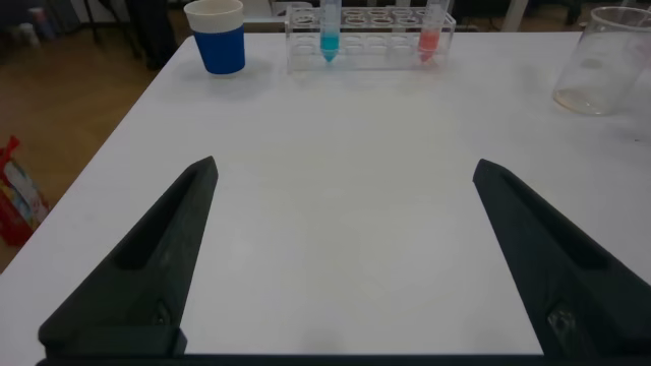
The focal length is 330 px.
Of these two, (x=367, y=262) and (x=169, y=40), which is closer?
(x=367, y=262)

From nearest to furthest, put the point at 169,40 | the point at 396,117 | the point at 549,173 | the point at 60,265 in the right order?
the point at 60,265, the point at 549,173, the point at 396,117, the point at 169,40

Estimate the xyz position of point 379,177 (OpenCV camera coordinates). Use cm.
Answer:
(6.0, -0.4, 32.9)

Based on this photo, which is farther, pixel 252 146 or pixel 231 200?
pixel 252 146

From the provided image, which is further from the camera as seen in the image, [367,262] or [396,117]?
[396,117]

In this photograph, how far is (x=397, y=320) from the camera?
0.744ft

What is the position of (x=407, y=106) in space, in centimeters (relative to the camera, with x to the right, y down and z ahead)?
(11.4, -9.9, 42.9)

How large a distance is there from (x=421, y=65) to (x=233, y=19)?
0.945 ft

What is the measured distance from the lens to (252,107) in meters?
0.42

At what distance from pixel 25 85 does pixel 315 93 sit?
2.38 metres

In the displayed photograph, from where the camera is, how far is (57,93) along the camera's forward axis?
190.8 cm

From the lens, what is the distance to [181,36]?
259.2cm

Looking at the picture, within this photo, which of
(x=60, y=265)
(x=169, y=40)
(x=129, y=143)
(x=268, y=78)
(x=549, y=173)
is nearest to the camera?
(x=60, y=265)

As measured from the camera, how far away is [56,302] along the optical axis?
0.770 ft

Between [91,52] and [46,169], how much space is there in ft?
4.37

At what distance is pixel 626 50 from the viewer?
351 mm

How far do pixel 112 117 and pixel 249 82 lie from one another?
1602 mm

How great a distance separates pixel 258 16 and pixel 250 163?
75.84 inches

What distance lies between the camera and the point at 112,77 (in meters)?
2.05

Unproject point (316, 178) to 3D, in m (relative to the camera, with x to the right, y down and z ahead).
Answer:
(-0.003, -0.003, 0.328)

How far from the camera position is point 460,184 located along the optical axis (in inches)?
12.69

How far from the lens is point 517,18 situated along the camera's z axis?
5.578 feet

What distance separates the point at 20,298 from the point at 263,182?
203 mm
